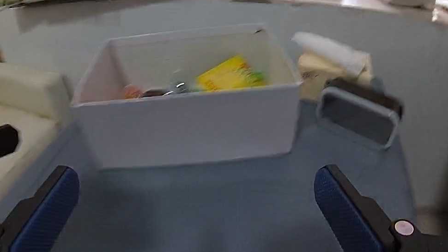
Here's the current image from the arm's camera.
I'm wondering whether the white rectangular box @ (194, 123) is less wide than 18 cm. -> no
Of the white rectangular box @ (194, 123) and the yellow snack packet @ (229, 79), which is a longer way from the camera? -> The yellow snack packet, it's more distant.
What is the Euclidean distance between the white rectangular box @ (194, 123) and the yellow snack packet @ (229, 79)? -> approx 0.14 m
